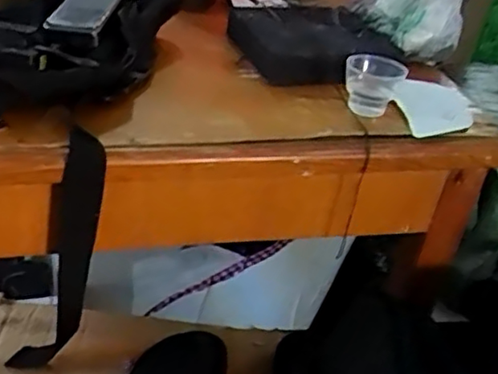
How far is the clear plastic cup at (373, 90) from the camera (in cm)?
59.7
